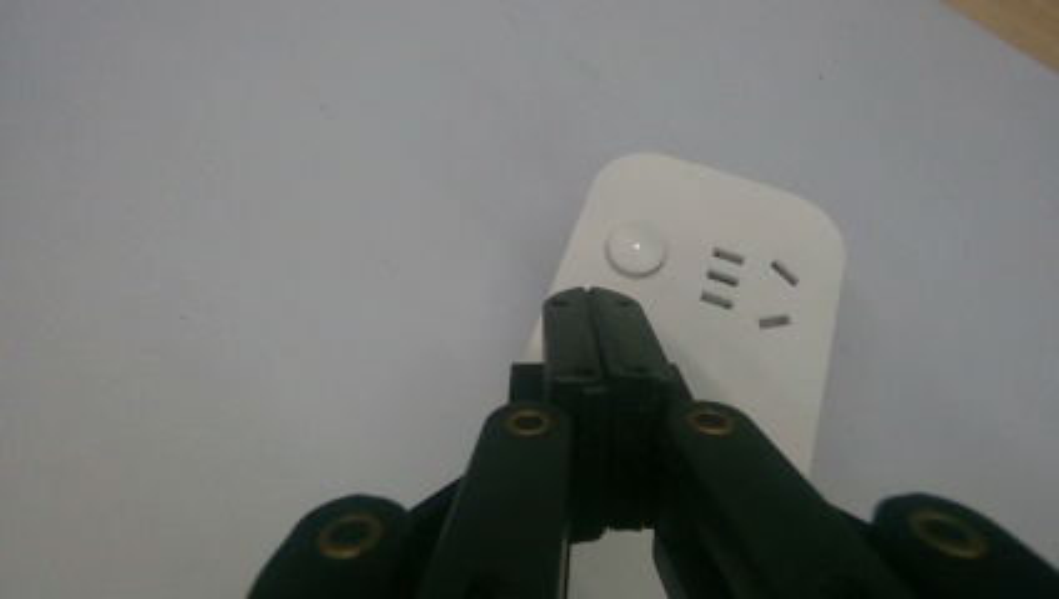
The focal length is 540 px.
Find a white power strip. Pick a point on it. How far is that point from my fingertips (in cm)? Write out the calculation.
Where the fingertips would meet: pixel (571, 341), depth ≈ 11.2 cm
White power strip: pixel (708, 243), depth ≈ 13.5 cm
Ahead = object depth − fingertip depth = 13.5 − 11.2 = 2.3 cm
Right of the fingertips ≈ 3.6 cm
Down from the fingertips ≈ -2.3 cm
Total distance = √(ahead² + right² + down²) = √(2.3² + 3.6² + (-2.3)²) = 4.9 cm
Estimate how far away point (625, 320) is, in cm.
9.1
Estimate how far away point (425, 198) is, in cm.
17.6
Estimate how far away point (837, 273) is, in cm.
13.3
